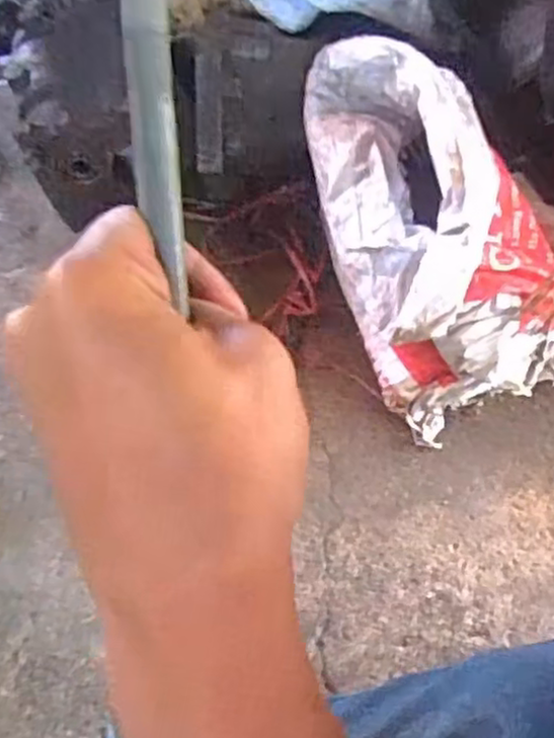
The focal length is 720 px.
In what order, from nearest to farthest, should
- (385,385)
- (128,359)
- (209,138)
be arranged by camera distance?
(128,359), (385,385), (209,138)

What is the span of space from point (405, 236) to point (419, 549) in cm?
33.9

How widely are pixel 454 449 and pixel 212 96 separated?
20.89 inches

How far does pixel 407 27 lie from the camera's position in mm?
1110

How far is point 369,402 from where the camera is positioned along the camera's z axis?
87.9 cm

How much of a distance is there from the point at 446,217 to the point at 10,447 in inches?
23.17

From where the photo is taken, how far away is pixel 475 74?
1090 millimetres

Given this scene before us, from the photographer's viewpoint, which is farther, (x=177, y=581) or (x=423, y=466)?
(x=423, y=466)

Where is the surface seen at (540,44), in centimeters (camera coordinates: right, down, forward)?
(38.7, -45.1, 107.3)

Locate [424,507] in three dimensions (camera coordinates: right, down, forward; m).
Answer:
(0.171, 0.162, 0.779)

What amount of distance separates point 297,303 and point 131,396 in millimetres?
792

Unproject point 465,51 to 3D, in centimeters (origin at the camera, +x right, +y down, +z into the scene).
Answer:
(28.4, -44.2, 109.5)

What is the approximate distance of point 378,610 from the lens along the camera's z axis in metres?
0.72

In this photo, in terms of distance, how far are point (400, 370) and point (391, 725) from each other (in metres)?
0.58

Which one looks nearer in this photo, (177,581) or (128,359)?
(177,581)

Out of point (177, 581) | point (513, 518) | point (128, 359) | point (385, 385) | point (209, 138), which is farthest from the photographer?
point (209, 138)

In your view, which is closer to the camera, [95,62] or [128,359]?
[128,359]

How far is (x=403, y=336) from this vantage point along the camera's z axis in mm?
754

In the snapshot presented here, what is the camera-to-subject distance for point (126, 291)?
0.20m

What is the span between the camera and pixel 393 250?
2.593 feet

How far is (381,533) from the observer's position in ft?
2.54

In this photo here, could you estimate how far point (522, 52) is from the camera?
104.9cm

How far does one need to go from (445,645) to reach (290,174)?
0.67 meters
